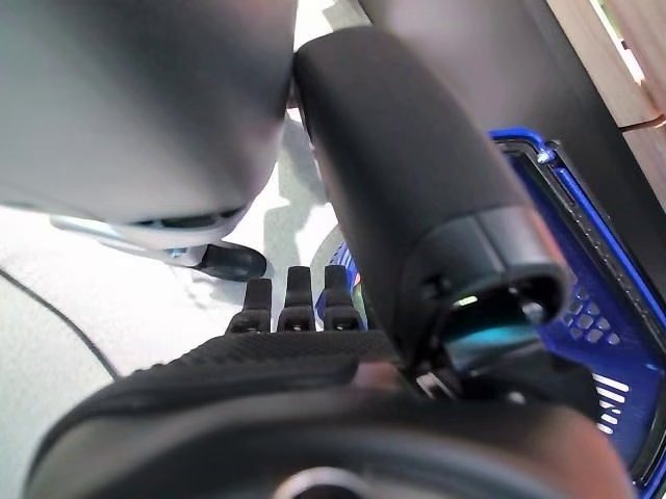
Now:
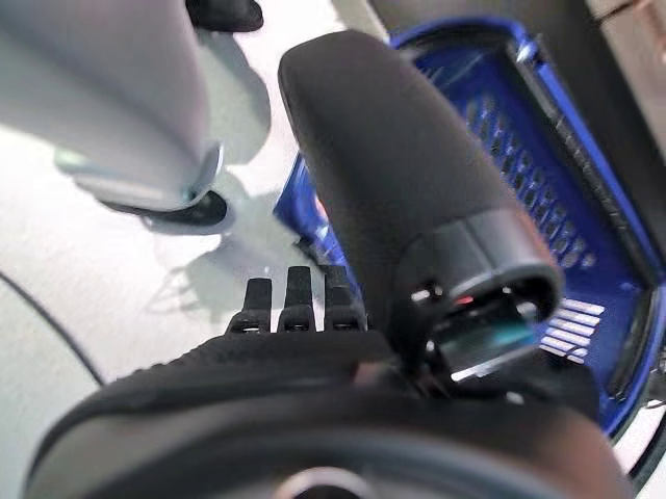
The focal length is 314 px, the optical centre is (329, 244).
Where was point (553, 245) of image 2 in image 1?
[577, 321]
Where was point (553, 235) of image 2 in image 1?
[577, 312]
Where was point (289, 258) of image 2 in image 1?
hidden
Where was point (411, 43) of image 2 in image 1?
hidden
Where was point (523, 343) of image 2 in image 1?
on the gripper
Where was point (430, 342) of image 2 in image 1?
on the gripper
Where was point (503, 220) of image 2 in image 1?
on the gripper
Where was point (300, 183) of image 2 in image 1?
hidden
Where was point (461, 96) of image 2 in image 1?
hidden
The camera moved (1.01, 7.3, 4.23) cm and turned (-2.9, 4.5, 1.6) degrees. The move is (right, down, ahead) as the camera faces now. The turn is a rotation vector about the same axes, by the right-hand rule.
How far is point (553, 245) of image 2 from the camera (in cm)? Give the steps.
Same point in image 1: (577, 321)
Lens distortion: small
With the camera's turn undone = (577, 321) rotated by (2.9, -4.5, -1.6) degrees = (539, 294)
Parallax in y = 294 − 245 = 49 px
Pixels from centre = 294 − 244 = 50 px
Depth = (focal length × move down − pixels from centre × move ahead) / parallax = (314 × 7.3 − 50 × 4.23) / 49 = (2292.2 − 211.5) / 49 = 2080.7 / 49 = 42.5 cm
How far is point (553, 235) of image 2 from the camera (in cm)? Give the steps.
Same point in image 1: (577, 312)
Lens distortion: small
With the camera's turn undone = (577, 312) rotated by (2.9, -4.5, -1.6) degrees = (539, 286)
Parallax in y = 286 − 235 = 51 px
Pixels from centre = 286 − 244 = 42 px
Depth = (focal length × move down − pixels from centre × move ahead) / parallax = (314 × 7.3 − 42 × 4.23) / 51 = (2292.2 − 177.66) / 51 = 2114.54 / 51 = 41.5 cm
